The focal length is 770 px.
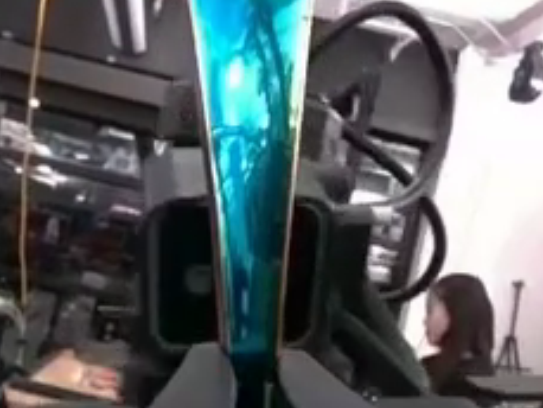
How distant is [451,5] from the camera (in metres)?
4.840

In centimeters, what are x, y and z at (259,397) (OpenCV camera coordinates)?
(-0.2, 2.3, 9.3)

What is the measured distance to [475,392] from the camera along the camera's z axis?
7.65 inches

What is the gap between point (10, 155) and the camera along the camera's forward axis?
4743 mm

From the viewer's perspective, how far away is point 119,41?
15.537ft

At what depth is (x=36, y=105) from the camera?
481.3 cm

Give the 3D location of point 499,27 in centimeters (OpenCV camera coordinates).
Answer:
(137.3, -107.4, 496.8)

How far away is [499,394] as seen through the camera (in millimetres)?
192

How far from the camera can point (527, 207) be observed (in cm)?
493.7

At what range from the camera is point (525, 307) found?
485.5cm

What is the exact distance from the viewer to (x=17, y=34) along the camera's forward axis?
483.9cm

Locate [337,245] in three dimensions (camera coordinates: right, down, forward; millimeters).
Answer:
(16, 11, 201)
